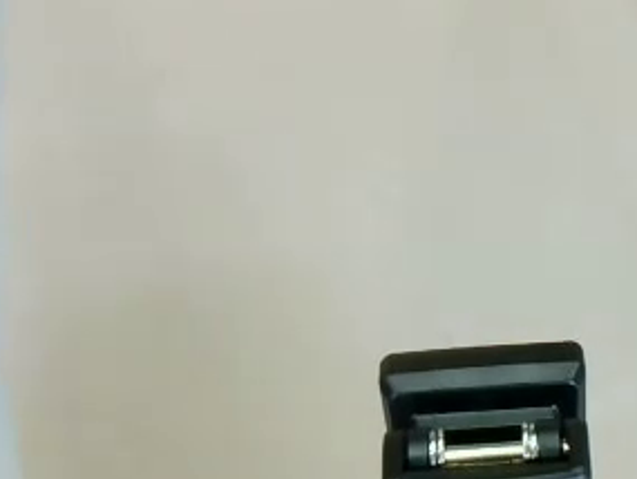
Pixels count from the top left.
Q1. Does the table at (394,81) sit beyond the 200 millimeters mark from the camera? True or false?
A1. true

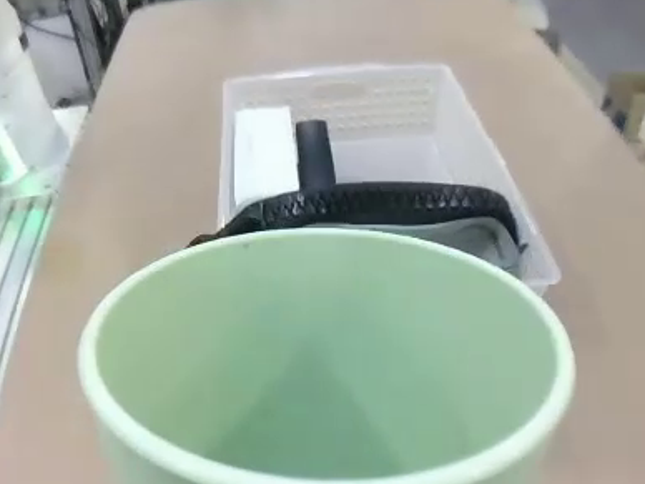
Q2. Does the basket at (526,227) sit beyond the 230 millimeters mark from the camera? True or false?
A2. true

